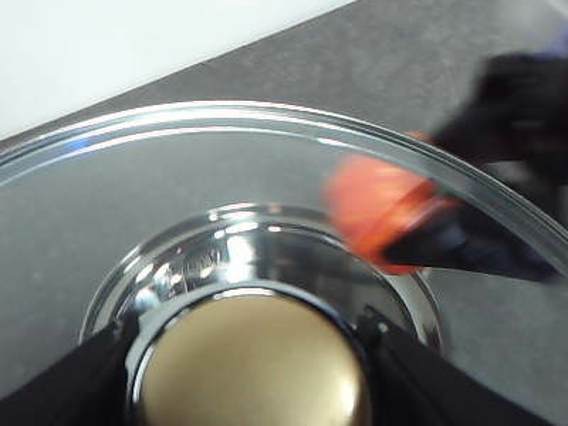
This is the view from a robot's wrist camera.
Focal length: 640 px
Operator: Which is at a greater distance from the camera, the pumpkin @ <379, 206> or point <484, 84>?
[a] point <484, 84>
[b] the pumpkin @ <379, 206>
Robot: a
Operator: please estimate depth for the round knob @ <250, 405>
[a] 101mm
[b] 54mm
Robot: a
Operator: In the actual world, the pumpkin @ <379, 206> is how far from point <206, 317>?
[a] 174mm
[b] 110mm
Robot: b
Operator: I'd like the distance from the camera to point <75, 53>.
[a] 5826mm
[b] 775mm
[c] 2974mm
[d] 1518mm
Robot: b
Operator: Compute the depth of point <274, 27> in camera coordinates.
[a] 957mm
[b] 500mm
Robot: a
Operator: Would point <313, 318> be farther from the viewpoint than point <175, 57>?
[a] Yes
[b] No
Robot: b
